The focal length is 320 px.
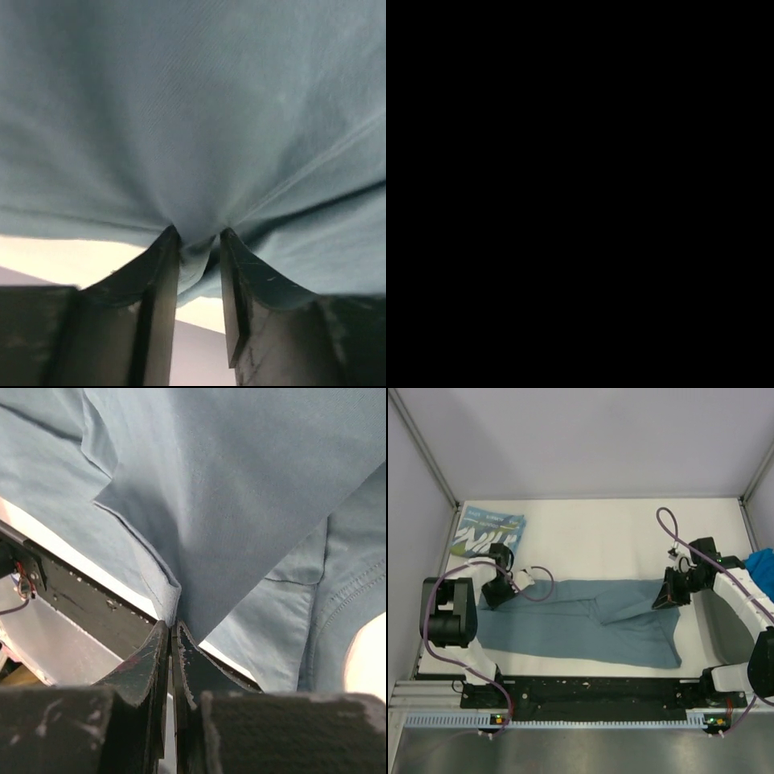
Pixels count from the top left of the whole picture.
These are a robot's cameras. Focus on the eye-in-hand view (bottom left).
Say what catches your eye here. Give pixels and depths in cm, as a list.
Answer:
- hem [163,583]: 13.9 cm

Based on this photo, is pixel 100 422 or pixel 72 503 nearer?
pixel 100 422

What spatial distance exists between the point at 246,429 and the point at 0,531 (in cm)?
51.7

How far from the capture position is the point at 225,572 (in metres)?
0.15

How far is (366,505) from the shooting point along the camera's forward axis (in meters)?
0.18

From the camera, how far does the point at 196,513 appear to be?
0.497 ft

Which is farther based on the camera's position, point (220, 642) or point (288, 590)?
point (220, 642)

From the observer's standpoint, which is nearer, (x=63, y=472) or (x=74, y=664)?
(x=63, y=472)

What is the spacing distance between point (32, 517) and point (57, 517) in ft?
0.23

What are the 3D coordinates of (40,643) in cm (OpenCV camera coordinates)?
(-36.7, 15.0, 73.8)

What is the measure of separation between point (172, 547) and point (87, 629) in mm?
398

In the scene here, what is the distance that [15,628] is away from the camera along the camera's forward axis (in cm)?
81.9

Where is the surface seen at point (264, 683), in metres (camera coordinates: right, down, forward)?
(0.058, 0.084, 0.258)

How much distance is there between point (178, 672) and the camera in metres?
0.09

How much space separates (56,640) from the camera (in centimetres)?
64.1

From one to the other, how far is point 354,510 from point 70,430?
0.849ft

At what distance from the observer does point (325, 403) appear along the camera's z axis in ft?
0.50

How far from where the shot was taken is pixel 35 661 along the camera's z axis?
0.86 meters
